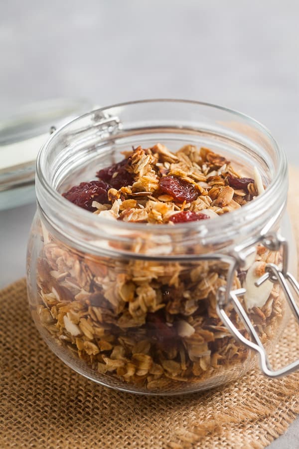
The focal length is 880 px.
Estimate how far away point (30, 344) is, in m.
0.38
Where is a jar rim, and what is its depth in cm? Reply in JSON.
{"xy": [162, 228], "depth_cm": 30.2}
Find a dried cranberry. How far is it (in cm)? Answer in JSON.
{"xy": [88, 194], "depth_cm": 35.3}
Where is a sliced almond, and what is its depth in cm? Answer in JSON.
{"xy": [254, 291], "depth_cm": 32.4}
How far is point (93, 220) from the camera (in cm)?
30.9
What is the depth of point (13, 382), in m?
0.36
